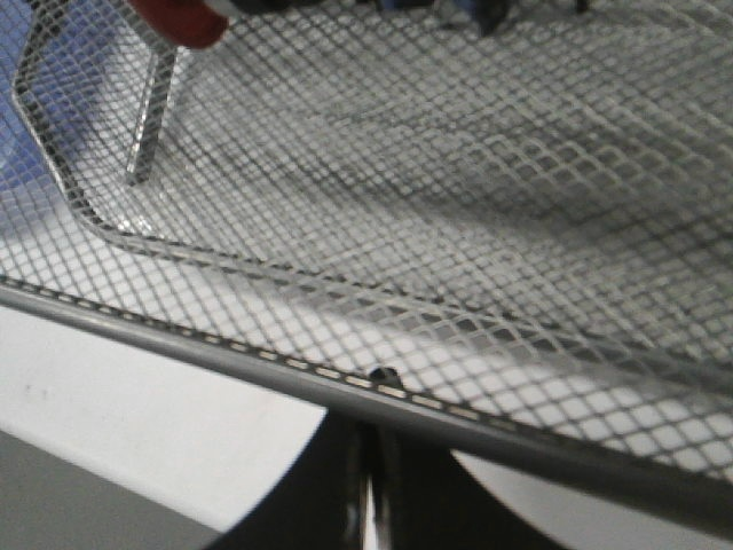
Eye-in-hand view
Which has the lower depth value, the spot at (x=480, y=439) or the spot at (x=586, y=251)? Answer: the spot at (x=480, y=439)
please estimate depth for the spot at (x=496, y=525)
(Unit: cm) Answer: 6.3 cm
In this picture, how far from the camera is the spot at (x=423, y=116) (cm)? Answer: 21.4 cm
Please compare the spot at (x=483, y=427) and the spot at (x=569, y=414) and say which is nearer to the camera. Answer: the spot at (x=483, y=427)
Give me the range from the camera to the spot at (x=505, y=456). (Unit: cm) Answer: 8.3 cm
